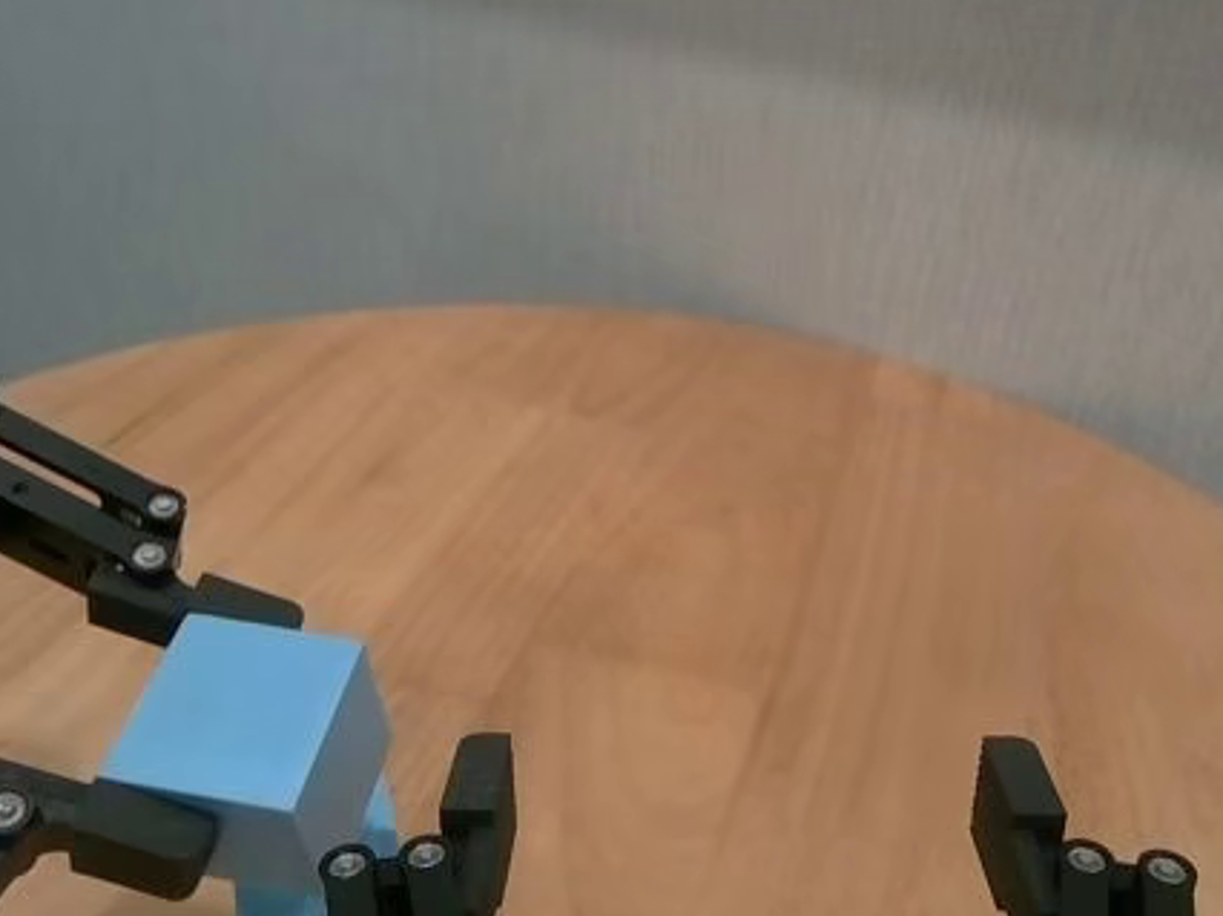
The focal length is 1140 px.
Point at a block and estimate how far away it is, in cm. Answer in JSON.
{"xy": [254, 727], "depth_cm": 16.6}
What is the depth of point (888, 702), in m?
0.34
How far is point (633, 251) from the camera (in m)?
0.58
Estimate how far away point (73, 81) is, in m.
0.75
